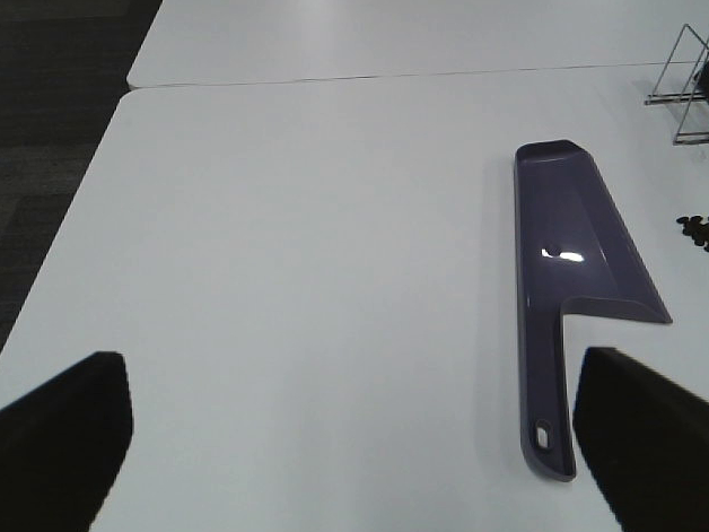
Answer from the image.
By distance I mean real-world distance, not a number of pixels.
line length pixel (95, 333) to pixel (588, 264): 0.395 m
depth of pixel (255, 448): 0.378 m
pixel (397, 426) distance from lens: 0.384 m
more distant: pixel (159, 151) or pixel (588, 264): pixel (159, 151)
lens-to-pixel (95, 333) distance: 0.437 m
